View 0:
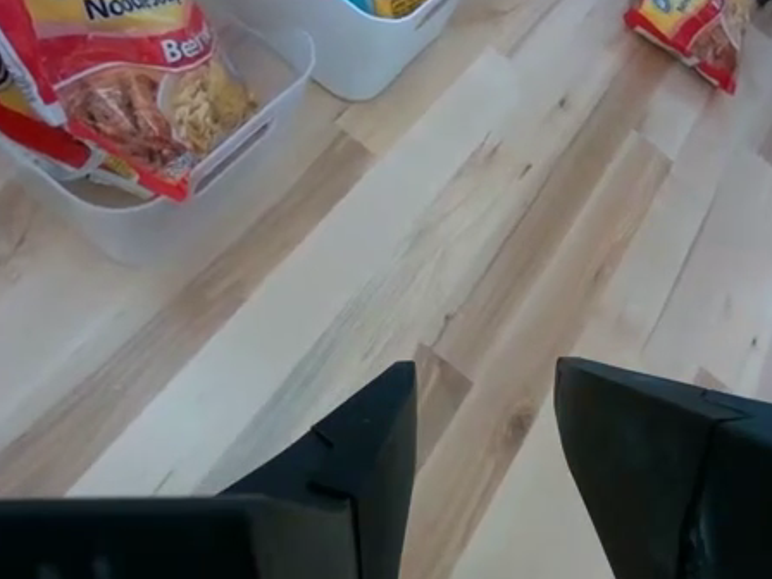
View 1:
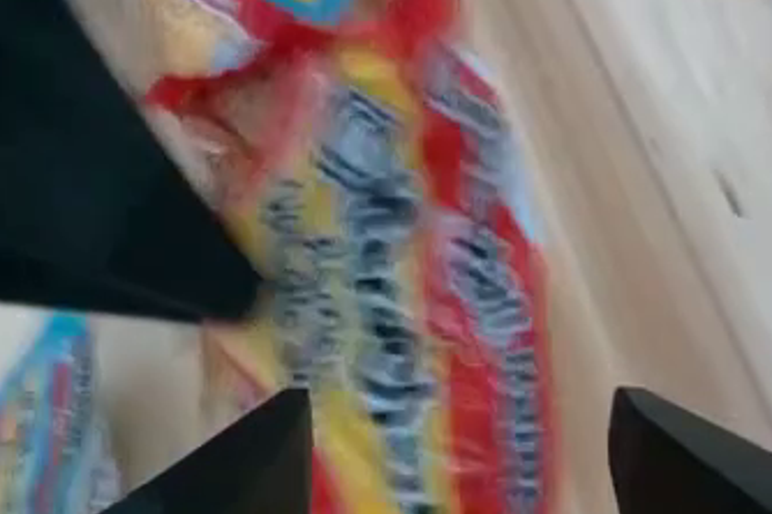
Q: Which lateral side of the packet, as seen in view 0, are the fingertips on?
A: right
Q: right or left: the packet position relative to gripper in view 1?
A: left
